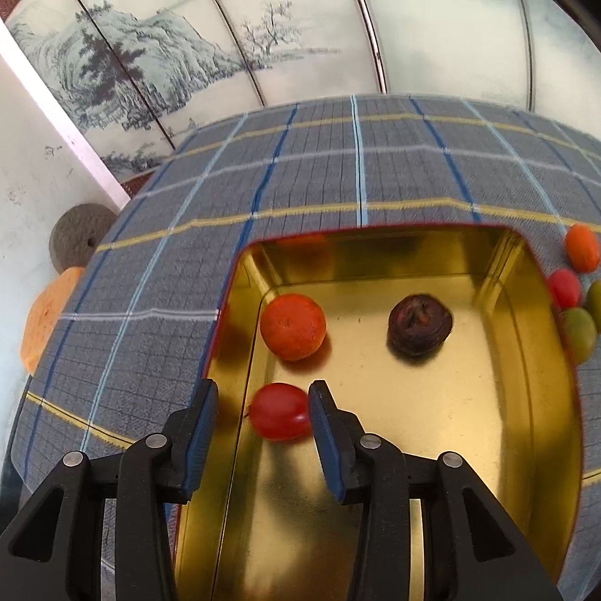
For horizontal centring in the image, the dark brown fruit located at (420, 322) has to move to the left.
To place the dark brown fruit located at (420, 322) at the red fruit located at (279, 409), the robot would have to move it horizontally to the left in the image.
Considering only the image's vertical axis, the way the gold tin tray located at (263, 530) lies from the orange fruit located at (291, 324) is down.
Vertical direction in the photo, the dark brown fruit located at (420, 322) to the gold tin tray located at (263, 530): down.
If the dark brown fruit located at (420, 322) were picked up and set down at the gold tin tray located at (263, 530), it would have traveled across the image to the left.
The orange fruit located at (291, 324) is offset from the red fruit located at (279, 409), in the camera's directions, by 0.8 cm right, 4.1 cm up and 1.8 cm forward.
